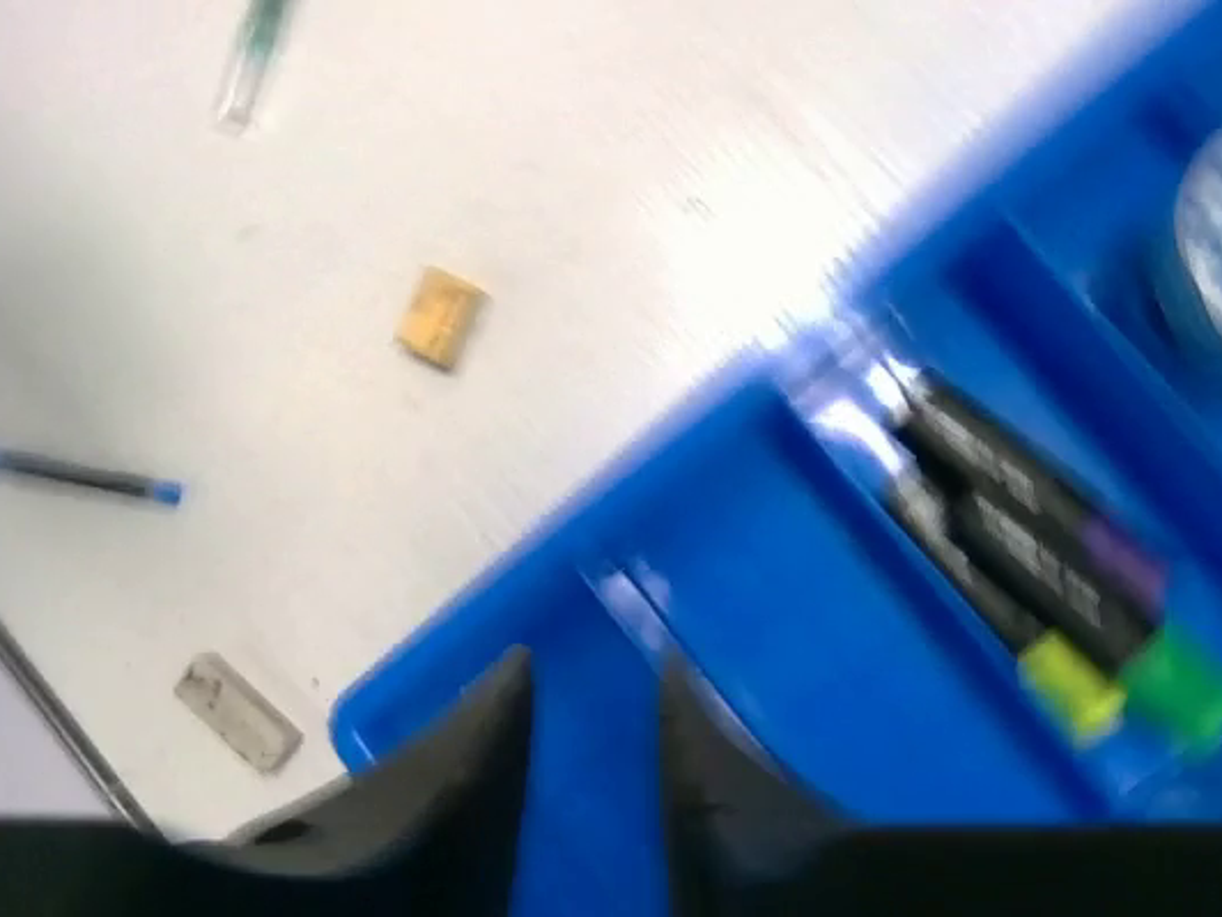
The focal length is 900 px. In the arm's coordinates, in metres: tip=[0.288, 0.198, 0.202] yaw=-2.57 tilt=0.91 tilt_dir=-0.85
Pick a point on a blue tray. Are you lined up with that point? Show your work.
Blue tray: pixel (726, 545)
Where the gripper would land if it went straight down: (713, 612)
Gap right in the image ≈ 0.005 m
Gap up in the image ≈ 0.025 m
Image right, in the arm's axes = (cos(yaw), sin(yaw)) = (cos(-2.57), sin(-2.57)) = (-0.841, -0.541)
Image up, in the arm's axes = (-sin(yaw), cos(yaw)) = (0.541, -0.841)
Move = gap right · image right + gap up · image up = 0.005 · (-0.841, -0.541) + 0.025 · (0.541, -0.841) = (0.009, -0.024) m
Target = tip + move = (0.288, 0.198) + (0.009, -0.024) = (0.297, 0.174) m
Distance to move = √(0.009² + (-0.024)²) = 0.026 m
Lined up (within 0.02 m)? 0.026 ≥ 0.02, so no
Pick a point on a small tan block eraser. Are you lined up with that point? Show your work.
Small tan block eraser: pixel (435, 327)
Where the gripper would land if it went straight down: (713, 612)
Gap right in the image ≈ -0.105 m
Gap up in the image ≈ 0.108 m
Image right, in the arm's axes = (cos(yaw), sin(yaw)) = (cos(-2.57), sin(-2.57)) = (-0.841, -0.541)
Image up, in the arm's axes = (-sin(yaw), cos(yaw)) = (0.541, -0.841)
Move = gap right · image right + gap up · image up = -0.105 · (-0.841, -0.541) + 0.108 · (0.541, -0.841) = (0.147, -0.034) m
Target = tip + move = (0.288, 0.198) + (0.147, -0.034) = (0.435, 0.164) m
Distance to move = √(0.147² + (-0.034)²) = 0.151 m
Lined up (within 0.02 m)? 0.151 ≥ 0.02, so no
